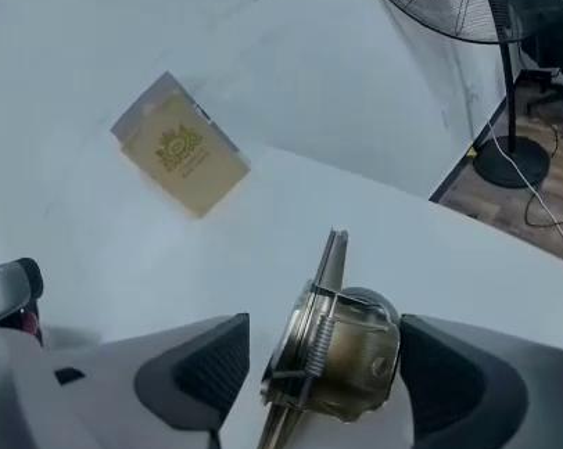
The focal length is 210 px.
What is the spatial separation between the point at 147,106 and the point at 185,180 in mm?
178

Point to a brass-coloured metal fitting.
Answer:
(339, 347)

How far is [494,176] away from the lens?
2.336 feet

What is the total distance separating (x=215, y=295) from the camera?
0.887ft

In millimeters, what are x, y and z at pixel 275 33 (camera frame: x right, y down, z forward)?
(-35, -466, 410)

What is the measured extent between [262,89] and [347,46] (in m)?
0.291

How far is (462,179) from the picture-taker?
2.837 ft

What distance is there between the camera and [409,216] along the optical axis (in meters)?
0.149

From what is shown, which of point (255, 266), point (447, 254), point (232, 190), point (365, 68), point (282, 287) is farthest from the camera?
point (365, 68)

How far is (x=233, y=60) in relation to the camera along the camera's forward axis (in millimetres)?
415

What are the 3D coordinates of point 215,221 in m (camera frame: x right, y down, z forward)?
(-0.129, -0.006, 0.410)

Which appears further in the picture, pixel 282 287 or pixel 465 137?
pixel 465 137

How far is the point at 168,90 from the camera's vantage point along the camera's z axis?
14.66 inches

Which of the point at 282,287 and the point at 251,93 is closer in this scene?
the point at 282,287

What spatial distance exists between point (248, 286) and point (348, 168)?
1.745ft

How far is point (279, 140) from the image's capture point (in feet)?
1.733

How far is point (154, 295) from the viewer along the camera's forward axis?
1.293ft

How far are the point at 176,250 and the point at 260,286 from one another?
30.9 cm
